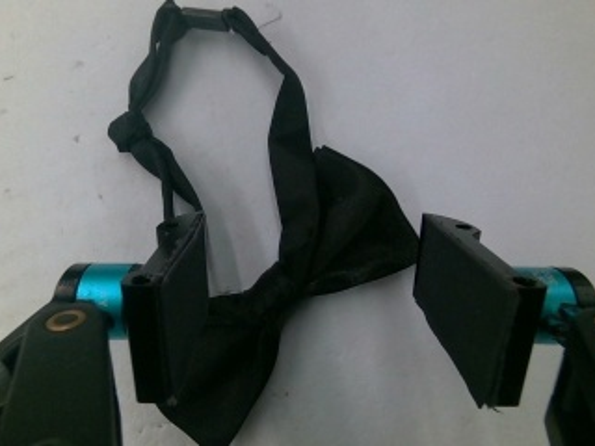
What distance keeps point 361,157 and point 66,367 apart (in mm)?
112

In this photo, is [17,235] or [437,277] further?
[17,235]

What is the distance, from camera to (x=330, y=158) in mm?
129

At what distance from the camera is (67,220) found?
0.151 metres

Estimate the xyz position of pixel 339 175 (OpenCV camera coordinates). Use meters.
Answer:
(0.013, -0.015, 0.127)

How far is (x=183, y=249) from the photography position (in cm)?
8.6

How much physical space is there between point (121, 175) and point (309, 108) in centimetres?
7.6

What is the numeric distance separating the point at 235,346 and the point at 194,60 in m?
0.108

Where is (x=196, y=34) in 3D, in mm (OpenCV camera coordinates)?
(-40, -74, 156)

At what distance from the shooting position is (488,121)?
141mm

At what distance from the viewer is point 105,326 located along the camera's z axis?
0.066 m

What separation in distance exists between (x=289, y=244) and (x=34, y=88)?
0.423 ft

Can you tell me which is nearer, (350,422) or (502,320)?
(502,320)

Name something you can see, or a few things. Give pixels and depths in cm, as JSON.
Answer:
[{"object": "thin neck strap", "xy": [302, 251], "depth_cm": 12.4}, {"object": "looped strap", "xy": [142, 90], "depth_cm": 14.8}]

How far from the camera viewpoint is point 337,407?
0.432 ft

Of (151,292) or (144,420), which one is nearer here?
(151,292)

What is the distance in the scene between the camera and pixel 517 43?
144mm

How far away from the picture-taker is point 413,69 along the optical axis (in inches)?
5.75
